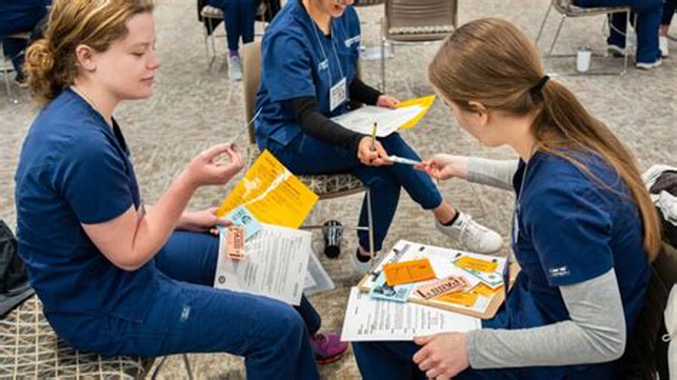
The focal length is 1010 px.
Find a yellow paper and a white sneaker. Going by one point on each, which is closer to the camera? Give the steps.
Yellow paper: at (272, 195), depth ≈ 252.3 cm
White sneaker: at (472, 235), depth ≈ 305.9 cm
Comparison: 252.3 < 305.9
Answer: yellow paper
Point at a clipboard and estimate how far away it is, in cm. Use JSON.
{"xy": [444, 305], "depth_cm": 210.7}
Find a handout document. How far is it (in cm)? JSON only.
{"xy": [397, 320], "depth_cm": 208.0}
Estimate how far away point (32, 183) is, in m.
1.91
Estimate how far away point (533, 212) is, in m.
1.79
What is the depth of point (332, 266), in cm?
311.6
